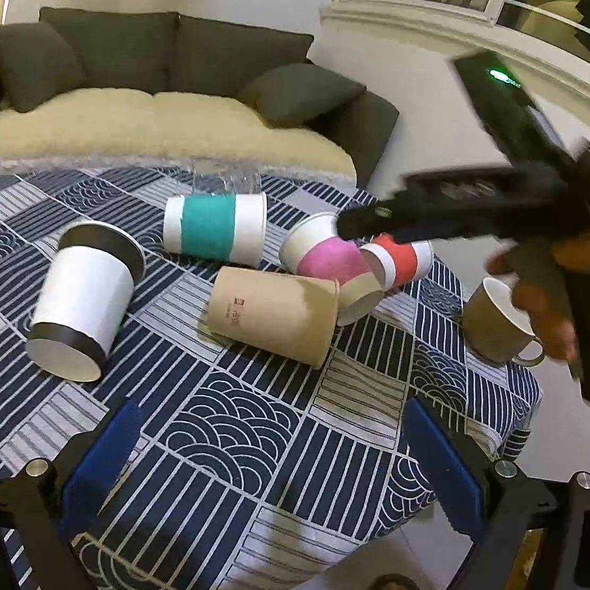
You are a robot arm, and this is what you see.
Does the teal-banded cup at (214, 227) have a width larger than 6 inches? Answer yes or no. No
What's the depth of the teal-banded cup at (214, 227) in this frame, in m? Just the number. 0.277
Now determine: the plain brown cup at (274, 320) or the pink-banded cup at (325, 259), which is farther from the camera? pink-banded cup
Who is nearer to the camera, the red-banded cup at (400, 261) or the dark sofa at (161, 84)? red-banded cup
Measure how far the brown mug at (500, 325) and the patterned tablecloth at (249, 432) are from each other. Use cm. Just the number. 29.3
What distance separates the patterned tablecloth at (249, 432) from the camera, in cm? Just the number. 20.4
